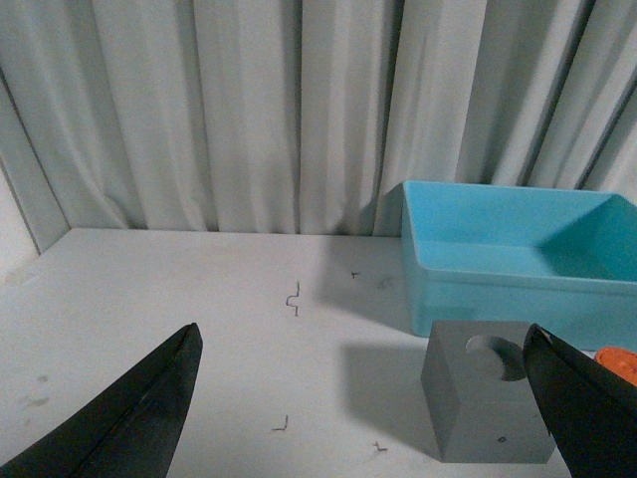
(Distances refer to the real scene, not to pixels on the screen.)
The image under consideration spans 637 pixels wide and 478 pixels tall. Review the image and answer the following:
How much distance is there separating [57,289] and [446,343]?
19.74 inches

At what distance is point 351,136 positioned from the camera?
559mm

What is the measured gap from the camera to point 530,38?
0.49 m

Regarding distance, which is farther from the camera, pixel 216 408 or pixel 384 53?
pixel 384 53

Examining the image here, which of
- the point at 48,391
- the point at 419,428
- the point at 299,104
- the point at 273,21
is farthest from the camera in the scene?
the point at 299,104

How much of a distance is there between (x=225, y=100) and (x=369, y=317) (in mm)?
342

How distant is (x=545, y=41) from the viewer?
486 millimetres

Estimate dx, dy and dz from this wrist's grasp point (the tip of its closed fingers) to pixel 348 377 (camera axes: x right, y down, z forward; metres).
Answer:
(0.023, 0.117, 0.312)

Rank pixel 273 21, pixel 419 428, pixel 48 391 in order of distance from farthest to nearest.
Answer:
1. pixel 273 21
2. pixel 48 391
3. pixel 419 428

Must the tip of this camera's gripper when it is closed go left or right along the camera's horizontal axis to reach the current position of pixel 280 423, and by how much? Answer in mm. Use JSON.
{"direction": "left", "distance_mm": 44}

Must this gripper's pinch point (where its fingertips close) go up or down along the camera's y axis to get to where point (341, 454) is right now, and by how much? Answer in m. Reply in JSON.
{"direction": "down", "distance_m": 0.160}

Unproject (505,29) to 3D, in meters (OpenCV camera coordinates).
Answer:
(0.234, -0.270, 0.492)

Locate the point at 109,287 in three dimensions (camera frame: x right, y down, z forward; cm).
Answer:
(-28.3, 5.7, 53.7)

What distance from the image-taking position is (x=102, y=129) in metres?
0.57

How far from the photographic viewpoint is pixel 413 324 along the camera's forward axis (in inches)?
18.06

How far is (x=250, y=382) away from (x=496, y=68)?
1.620 feet

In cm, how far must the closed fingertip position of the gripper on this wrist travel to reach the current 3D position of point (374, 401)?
31.9

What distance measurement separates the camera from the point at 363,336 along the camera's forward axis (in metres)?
0.46

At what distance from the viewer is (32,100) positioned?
535 mm

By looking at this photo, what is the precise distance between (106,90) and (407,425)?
56.2cm

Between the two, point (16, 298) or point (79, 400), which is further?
point (16, 298)

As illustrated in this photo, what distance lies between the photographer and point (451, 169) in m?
0.59

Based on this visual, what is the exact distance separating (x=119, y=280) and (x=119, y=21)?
1.084 feet

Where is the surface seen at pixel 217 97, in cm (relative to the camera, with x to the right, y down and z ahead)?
(-13.4, -19.7, 52.7)

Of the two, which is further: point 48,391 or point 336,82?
point 336,82

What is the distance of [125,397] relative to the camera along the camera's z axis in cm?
7.2

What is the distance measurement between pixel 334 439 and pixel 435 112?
41.8 cm
